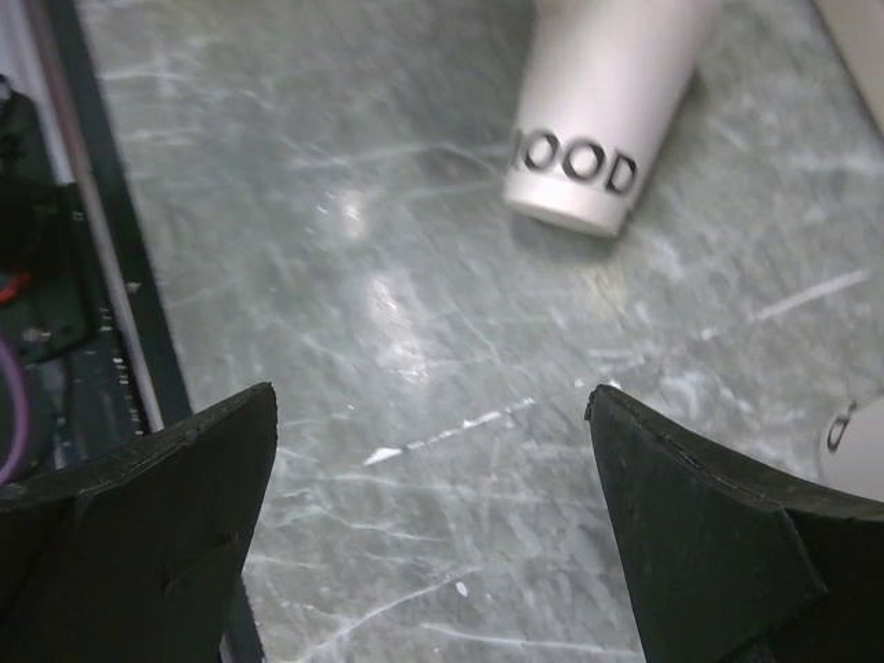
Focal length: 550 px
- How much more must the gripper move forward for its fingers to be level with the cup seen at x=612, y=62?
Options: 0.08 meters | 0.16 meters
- 0.16 meters
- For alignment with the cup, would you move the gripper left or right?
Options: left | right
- right
